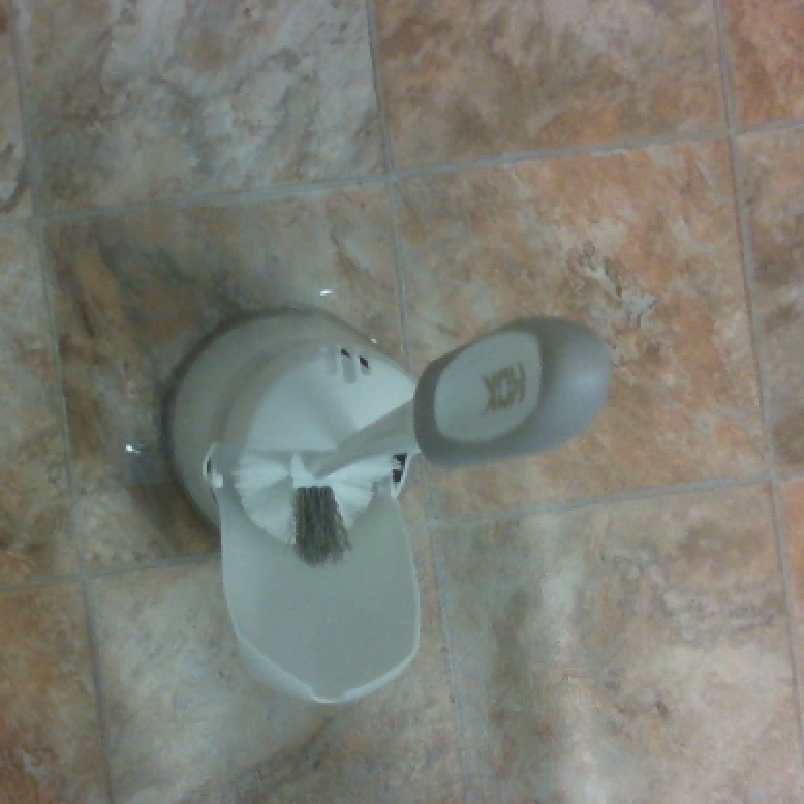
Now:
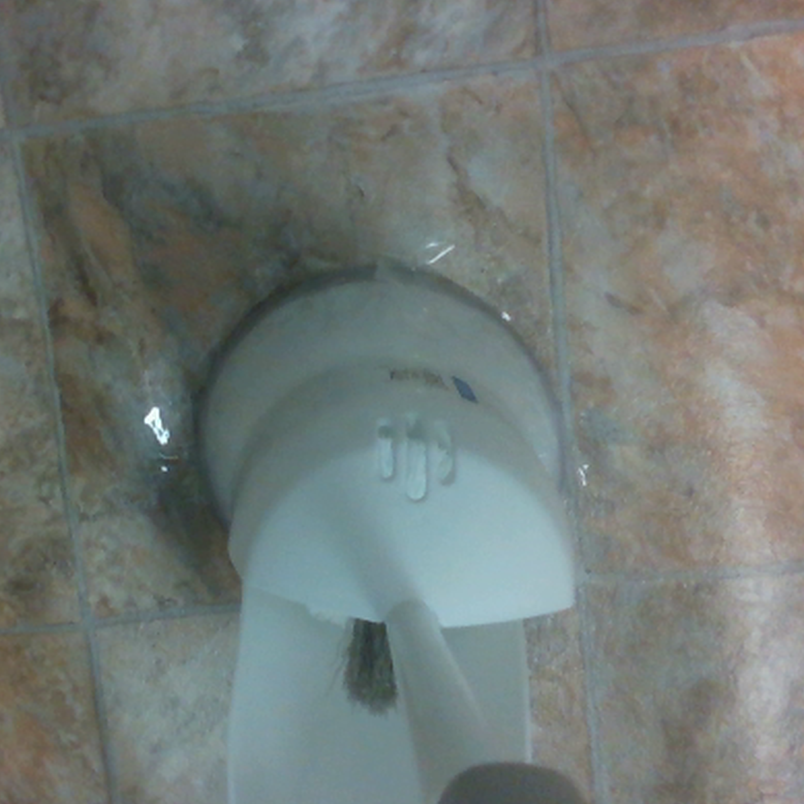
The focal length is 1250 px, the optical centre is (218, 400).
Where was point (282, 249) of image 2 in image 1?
[223, 297]
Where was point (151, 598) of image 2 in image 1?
[131, 554]
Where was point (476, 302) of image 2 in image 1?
[354, 330]
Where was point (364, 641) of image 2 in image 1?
[307, 518]
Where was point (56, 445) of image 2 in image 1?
[63, 439]
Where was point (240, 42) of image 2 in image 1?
[195, 161]
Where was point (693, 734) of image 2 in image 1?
[516, 633]
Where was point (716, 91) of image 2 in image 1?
[496, 195]
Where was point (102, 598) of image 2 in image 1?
[95, 555]
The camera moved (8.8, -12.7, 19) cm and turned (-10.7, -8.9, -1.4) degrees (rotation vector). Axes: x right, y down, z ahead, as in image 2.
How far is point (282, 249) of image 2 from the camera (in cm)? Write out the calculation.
Match in image 1: (223, 297)
Lens distortion: small
Corrected for the turn = (223, 297) rotated by (10.7, 8.9, 1.4) degrees = (429, 55)
Parallax in y = 55 - 249 = -194 px
Pixels from centre = 55 - 400 = -345 px
Depth = (focal length * move down - pixels from centre * move ahead) / parallax = (1250 * (-12.7) - (-345) * 19) / (-194) = (-15875 - (-6555)) / (-194) = -9320 / (-194) = 48.0 cm
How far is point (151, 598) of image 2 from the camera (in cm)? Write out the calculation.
Match in image 1: (131, 554)
Lens distortion: small
Corrected for the turn = (131, 554) rotated by (10.7, 8.9, 1.4) degrees = (325, 319)
Parallax in y = 319 - 598 = -279 px
Pixels from centre = 319 - 400 = -81 px
Depth = (focal length * move down - pixels from centre * move ahead) / parallax = (1250 * (-12.7) - (-81) * 19) / (-279) = (-15875 - (-1539)) / (-279) = -14336 / (-279) = 51.4 cm
